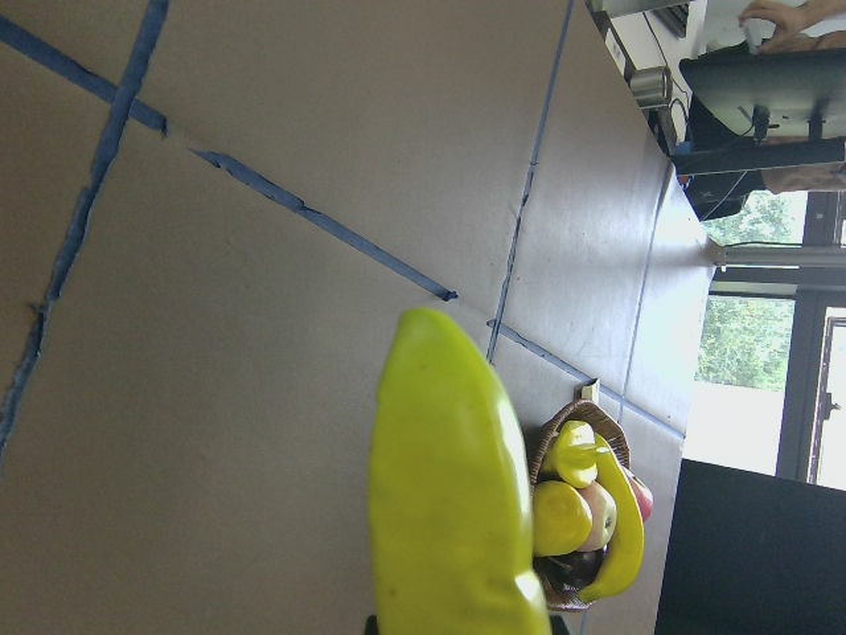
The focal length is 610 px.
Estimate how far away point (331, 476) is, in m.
0.443
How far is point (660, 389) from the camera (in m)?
1.068
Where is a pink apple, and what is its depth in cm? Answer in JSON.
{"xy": [603, 508], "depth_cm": 67.1}
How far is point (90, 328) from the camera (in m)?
0.302
